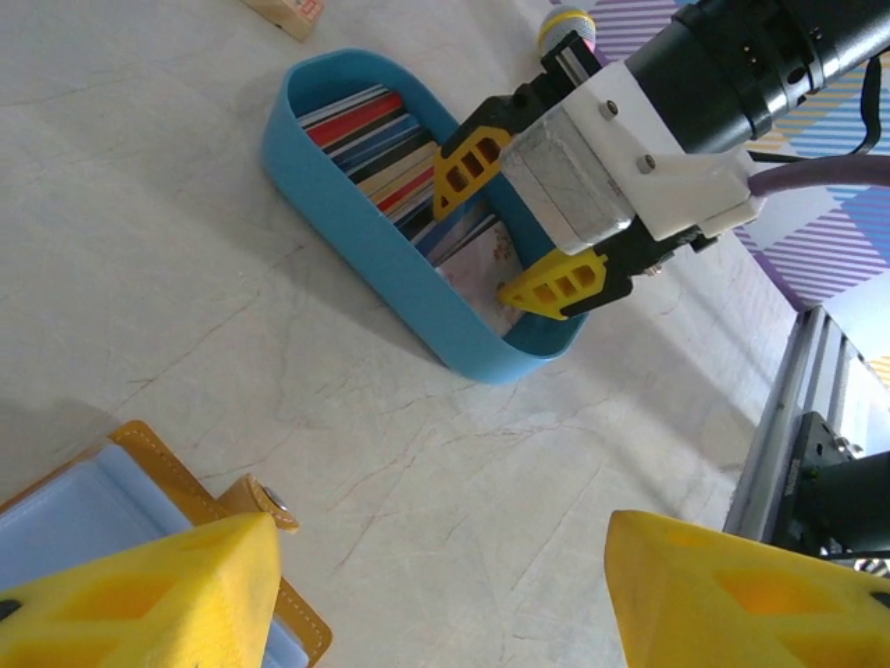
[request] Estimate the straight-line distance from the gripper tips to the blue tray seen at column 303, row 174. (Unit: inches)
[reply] 8in from the fingertips.
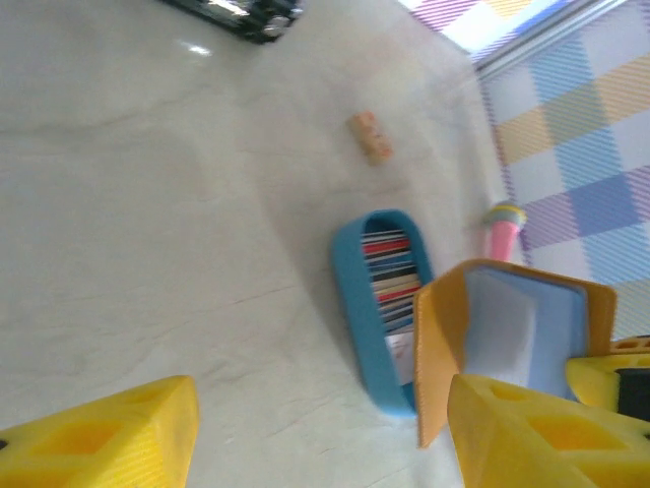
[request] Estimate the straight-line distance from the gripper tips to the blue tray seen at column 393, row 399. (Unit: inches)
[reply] 10in from the fingertips.
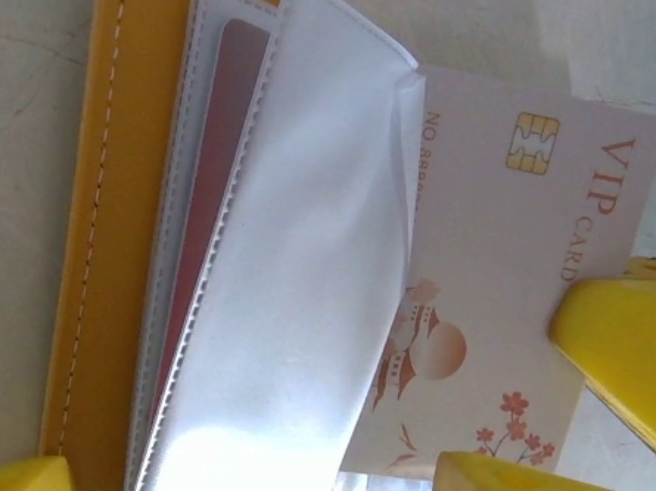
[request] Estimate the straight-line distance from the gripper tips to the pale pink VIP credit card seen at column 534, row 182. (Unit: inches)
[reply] 3in from the fingertips.
